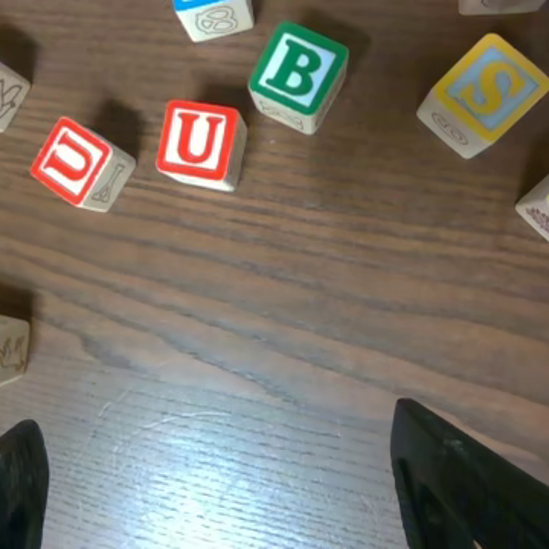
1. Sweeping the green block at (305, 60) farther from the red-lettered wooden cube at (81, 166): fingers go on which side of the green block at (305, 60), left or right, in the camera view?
left
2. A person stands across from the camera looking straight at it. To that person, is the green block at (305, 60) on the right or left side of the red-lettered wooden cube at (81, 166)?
left
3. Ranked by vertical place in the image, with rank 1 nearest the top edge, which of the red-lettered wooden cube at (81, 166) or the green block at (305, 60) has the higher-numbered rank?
the red-lettered wooden cube
